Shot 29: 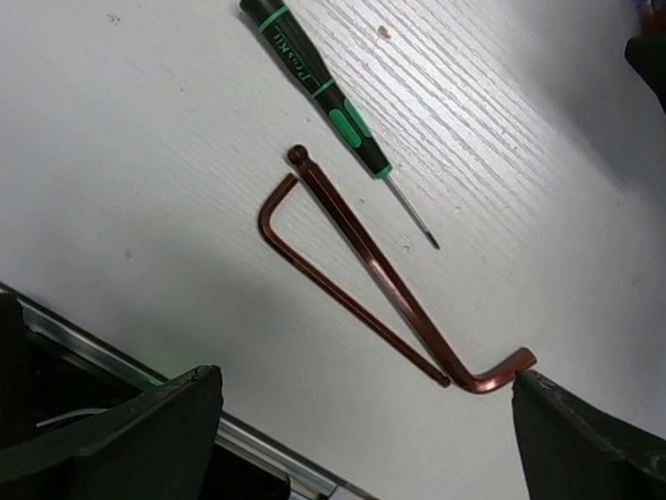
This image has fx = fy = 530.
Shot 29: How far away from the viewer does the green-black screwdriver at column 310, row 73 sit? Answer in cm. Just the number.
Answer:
23.7
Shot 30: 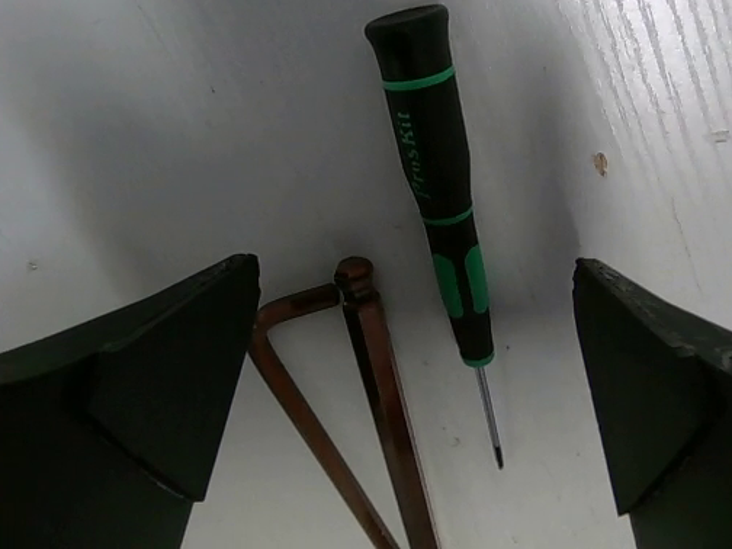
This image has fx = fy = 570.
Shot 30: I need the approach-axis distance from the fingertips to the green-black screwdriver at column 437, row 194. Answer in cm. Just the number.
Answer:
0.7
